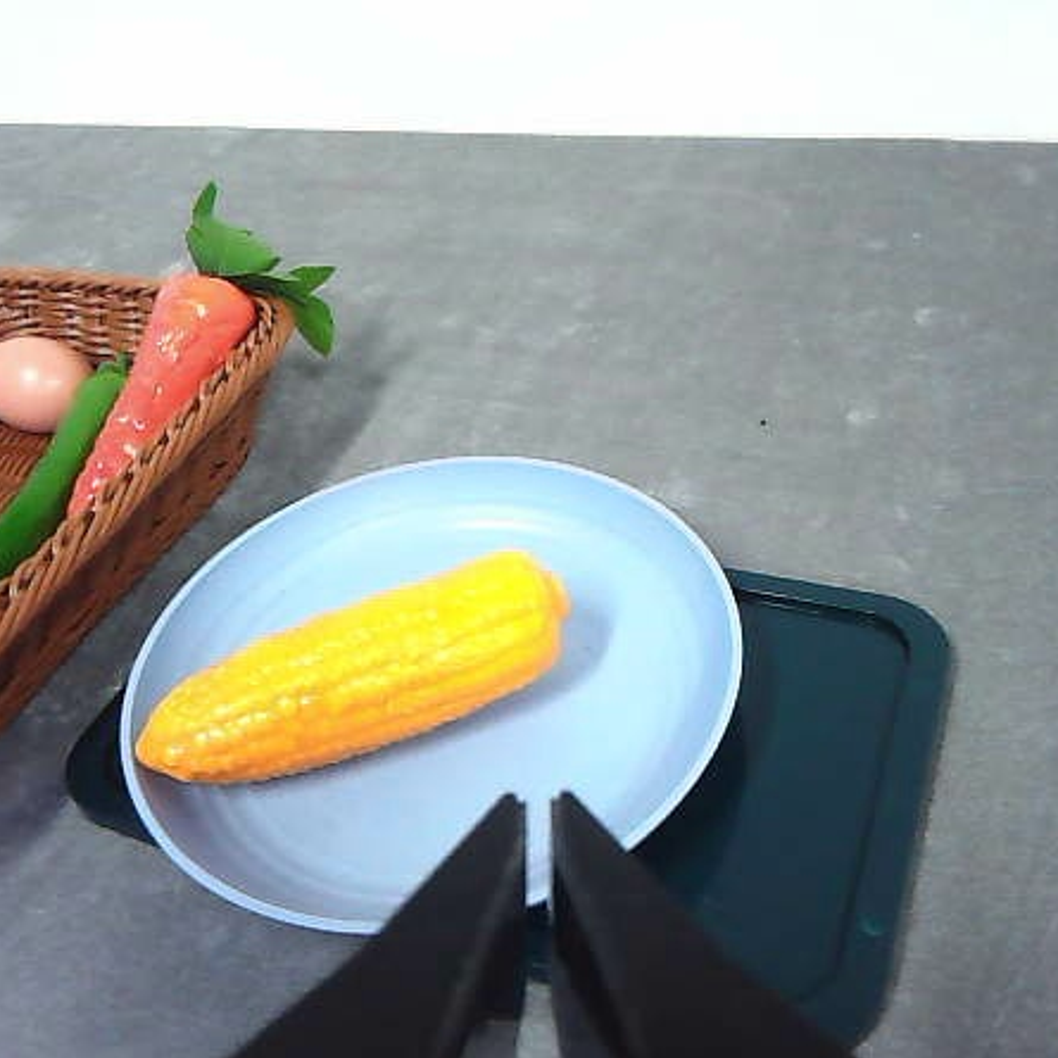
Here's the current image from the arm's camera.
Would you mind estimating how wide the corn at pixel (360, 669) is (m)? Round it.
Approximately 0.04 m.
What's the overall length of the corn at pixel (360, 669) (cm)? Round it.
Approximately 14 cm.
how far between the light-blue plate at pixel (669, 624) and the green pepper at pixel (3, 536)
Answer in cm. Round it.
Approximately 27 cm.
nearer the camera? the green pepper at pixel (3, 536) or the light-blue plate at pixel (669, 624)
The light-blue plate.
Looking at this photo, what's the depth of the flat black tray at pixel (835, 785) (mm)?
Approximately 322 mm.
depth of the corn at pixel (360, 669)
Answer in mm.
Approximately 318 mm.
